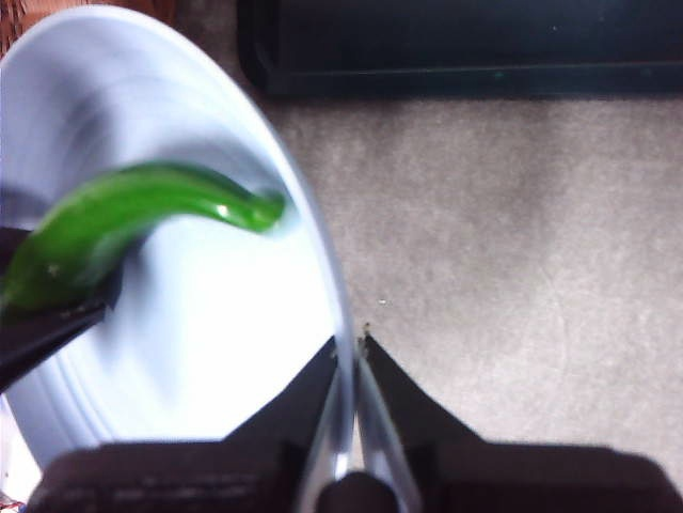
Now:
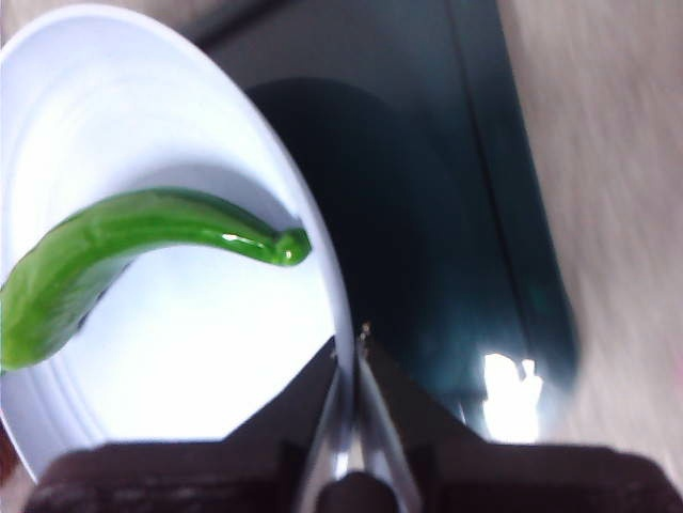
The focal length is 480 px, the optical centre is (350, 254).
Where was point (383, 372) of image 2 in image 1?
on the gripper
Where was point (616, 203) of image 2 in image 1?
out of view
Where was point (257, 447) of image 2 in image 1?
on the gripper
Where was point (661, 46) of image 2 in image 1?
out of view
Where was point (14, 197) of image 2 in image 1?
out of view
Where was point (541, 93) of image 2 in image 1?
out of view
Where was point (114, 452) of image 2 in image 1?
on the gripper
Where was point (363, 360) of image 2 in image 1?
on the gripper
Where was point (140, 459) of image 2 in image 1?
on the gripper
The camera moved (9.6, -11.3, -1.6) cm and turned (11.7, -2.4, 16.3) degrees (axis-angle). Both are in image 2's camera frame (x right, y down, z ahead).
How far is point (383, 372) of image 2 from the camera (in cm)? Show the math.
Match in image 1: it moves with the camera, so can't triangulate
Depth ≈ 10.6 cm
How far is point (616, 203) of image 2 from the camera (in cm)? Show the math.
Match in image 1: out of view, so can't triangulate
Depth ≈ 13.6 cm
